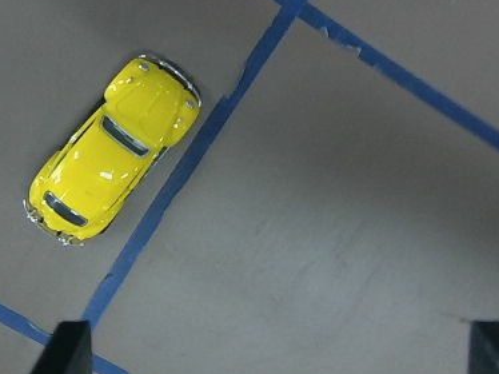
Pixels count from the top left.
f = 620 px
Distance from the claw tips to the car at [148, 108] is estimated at 0.176 m.
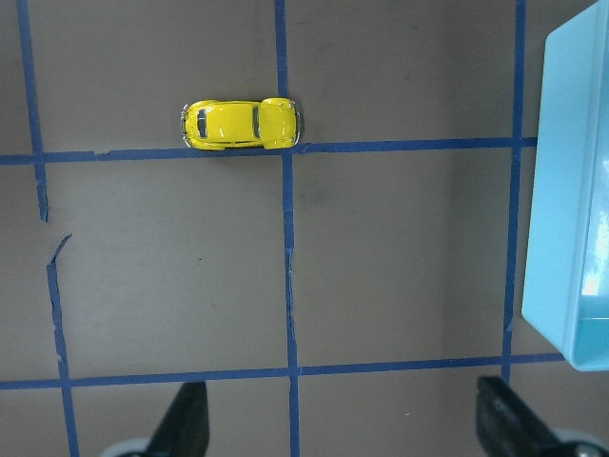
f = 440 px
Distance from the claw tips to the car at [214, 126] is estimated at 0.304 m.
